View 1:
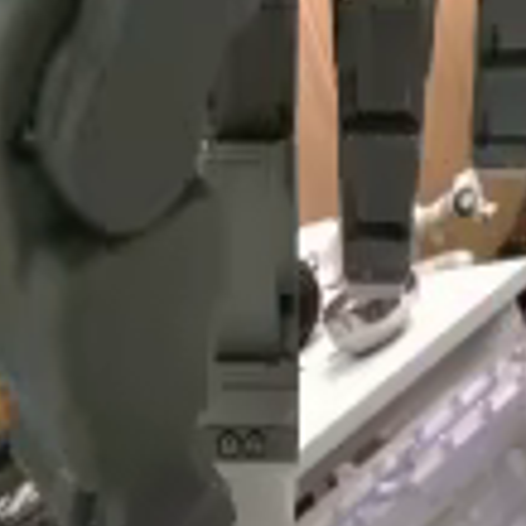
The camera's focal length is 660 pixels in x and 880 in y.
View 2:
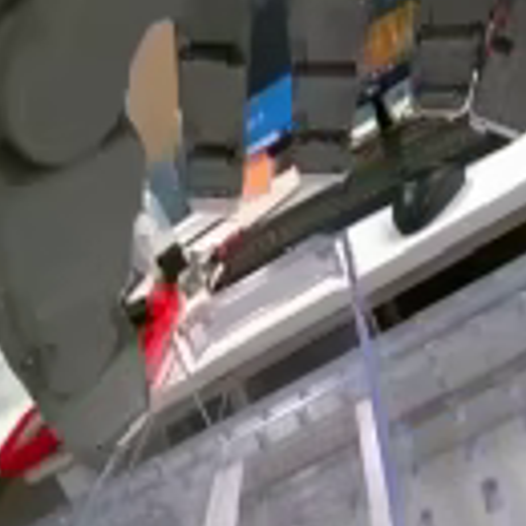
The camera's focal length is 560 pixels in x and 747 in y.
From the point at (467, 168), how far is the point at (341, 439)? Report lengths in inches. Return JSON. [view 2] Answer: {"answer_in": 19.2}
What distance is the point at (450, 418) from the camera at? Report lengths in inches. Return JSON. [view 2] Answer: {"answer_in": 9.2}
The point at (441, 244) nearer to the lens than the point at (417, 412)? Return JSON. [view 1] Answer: {"answer": false}
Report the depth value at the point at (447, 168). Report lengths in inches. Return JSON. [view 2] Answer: {"answer_in": 24.9}
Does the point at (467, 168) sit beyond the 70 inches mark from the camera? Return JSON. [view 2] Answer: {"answer": false}
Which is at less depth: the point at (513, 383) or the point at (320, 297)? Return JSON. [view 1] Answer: {"answer": "point at (513, 383)"}
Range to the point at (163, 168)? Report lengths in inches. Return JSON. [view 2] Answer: {"answer_in": 98.0}
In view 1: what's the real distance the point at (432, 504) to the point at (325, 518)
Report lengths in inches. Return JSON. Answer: {"answer_in": 2.2}
